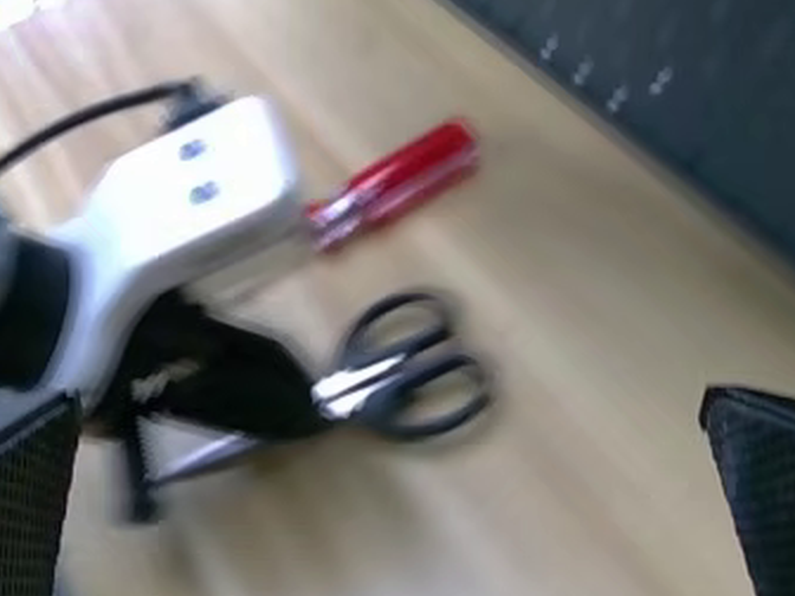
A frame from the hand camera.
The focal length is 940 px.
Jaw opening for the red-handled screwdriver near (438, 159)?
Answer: ~2.5cm
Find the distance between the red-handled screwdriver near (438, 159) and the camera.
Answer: ~41.5cm
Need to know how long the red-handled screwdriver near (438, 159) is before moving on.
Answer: ~8.3cm
